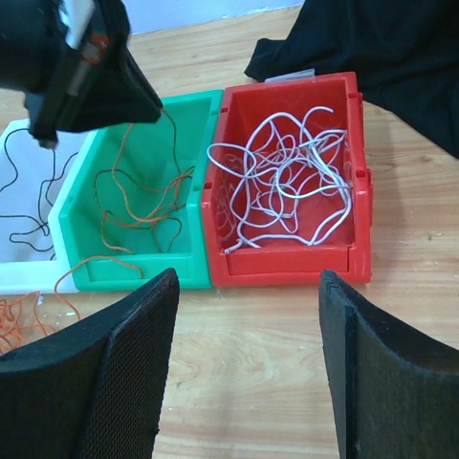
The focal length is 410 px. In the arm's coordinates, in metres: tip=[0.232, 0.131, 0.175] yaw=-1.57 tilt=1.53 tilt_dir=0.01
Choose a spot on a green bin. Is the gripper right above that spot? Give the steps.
Green bin: at (146, 160)
Where the gripper would land: (311, 404)
Offset right in the image ~ -0.158 m
Offset up in the image ~ 0.247 m
Image right, in the arm's axes = (cos(yaw), sin(yaw)) = (cos(-1.57), sin(-1.57)) = (0.001, -1.000)
Image up, in the arm's axes = (-sin(yaw), cos(yaw)) = (1.000, 0.001)
Move = offset right * image right + offset up * image up = -0.158 * (0.001, -1.000) + 0.247 * (1.000, 0.001) = (0.247, 0.158) m
Target = tip + move = (0.232, 0.131) + (0.247, 0.158) = (0.479, 0.289) m
Length of the move = sqrt(0.247**2 + 0.158**2) = 0.293 m
Lined up (within 0.02 m)? 0.293 >= 0.02, so no
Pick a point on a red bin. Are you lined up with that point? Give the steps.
Red bin: at (288, 262)
Where the gripper would land: (311, 404)
Offset right in the image ~ -0.007 m
Offset up in the image ~ 0.089 m
Image right, in the arm's axes = (cos(yaw), sin(yaw)) = (cos(-1.57), sin(-1.57)) = (0.001, -1.000)
Image up, in the arm's axes = (-sin(yaw), cos(yaw)) = (1.000, 0.001)
Move = offset right * image right + offset up * image up = -0.007 * (0.001, -1.000) + 0.089 * (1.000, 0.001) = (0.089, 0.007) m
Target = tip + move = (0.232, 0.131) + (0.089, 0.007) = (0.321, 0.138) m
Length of the move = sqrt(0.089**2 + 0.007**2) = 0.089 m
Lined up (within 0.02 m)? 0.089 >= 0.02, so no
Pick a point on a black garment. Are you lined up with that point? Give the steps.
Black garment: at (456, 61)
Where the gripper would land: (311, 404)
Offset right in the image ~ 0.174 m
Offset up in the image ~ 0.321 m
Image right, in the arm's axes = (cos(yaw), sin(yaw)) = (cos(-1.57), sin(-1.57)) = (0.001, -1.000)
Image up, in the arm's axes = (-sin(yaw), cos(yaw)) = (1.000, 0.001)
Move = offset right * image right + offset up * image up = 0.174 * (0.001, -1.000) + 0.321 * (1.000, 0.001) = (0.321, -0.174) m
Target = tip + move = (0.232, 0.131) + (0.321, -0.174) = (0.553, -0.043) m
Length of the move = sqrt(0.321**2 + (-0.174)**2) = 0.365 m
Lined up (within 0.02 m)? 0.365 >= 0.02, so no
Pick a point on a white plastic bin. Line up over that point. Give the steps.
White plastic bin: at (3, 267)
Where the gripper would land: (311, 404)
Offset right in the image ~ -0.258 m
Offset up in the image ~ 0.113 m
Image right, in the arm's axes = (cos(yaw), sin(yaw)) = (cos(-1.57), sin(-1.57)) = (0.001, -1.000)
Image up, in the arm's axes = (-sin(yaw), cos(yaw)) = (1.000, 0.001)
Move = offset right * image right + offset up * image up = -0.258 * (0.001, -1.000) + 0.113 * (1.000, 0.001) = (0.113, 0.258) m
Target = tip + move = (0.232, 0.131) + (0.113, 0.258) = (0.345, 0.389) m
Length of the move = sqrt(0.113**2 + 0.258**2) = 0.282 m
Lined up before the move (within 0.02 m)? 0.282 >= 0.02, so no
